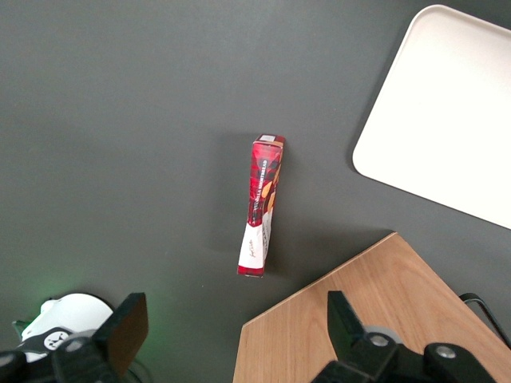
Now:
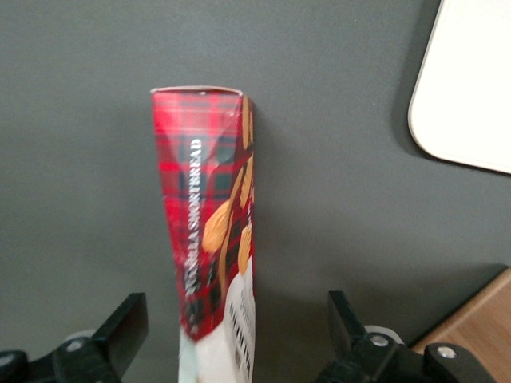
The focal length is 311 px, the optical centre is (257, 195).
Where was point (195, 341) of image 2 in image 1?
[252, 226]
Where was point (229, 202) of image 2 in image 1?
[271, 182]
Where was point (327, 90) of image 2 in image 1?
[318, 137]
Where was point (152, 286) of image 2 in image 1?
[223, 215]
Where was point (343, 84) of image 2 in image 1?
[326, 136]
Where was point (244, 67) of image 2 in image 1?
[283, 122]
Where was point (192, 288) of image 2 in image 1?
[256, 208]
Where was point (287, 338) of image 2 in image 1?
[283, 250]
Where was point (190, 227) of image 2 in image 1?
[258, 188]
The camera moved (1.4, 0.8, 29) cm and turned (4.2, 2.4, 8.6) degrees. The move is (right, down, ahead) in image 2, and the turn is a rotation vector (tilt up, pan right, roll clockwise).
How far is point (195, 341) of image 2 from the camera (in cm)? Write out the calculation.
Same point in image 1: (252, 226)
Lens distortion: small
With the camera's turn undone = (252, 226) rotated by (-4.2, -2.4, -8.6) degrees = (245, 251)
Shift in y = 251 - 341 = -90 px
Pixels from centre = 251 - 195 = 56 px
Depth = (focal length × move down - pixels from centre × move ahead) / shift = (311 × 0.8 - 56 × 29) / (-90) = (248.8 - 1624) / (-90) = -1375.2 / (-90) = 15.3 cm
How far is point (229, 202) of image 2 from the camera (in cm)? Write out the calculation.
Same point in image 1: (271, 182)
Lens distortion: small
With the camera's turn undone = (271, 182) rotated by (-4.2, -2.4, -8.6) degrees = (258, 204)
Shift in x = 258 - 229 = 29 px
Pixels from centre = 258 - 257 = 1 px
Depth = (focal length × move right - pixels from centre × move ahead) / shift = (311 × 1.4 - 1 × 29) / 29 = (435.4 - 29) / 29 = 406.4 / 29 = 14.0 cm
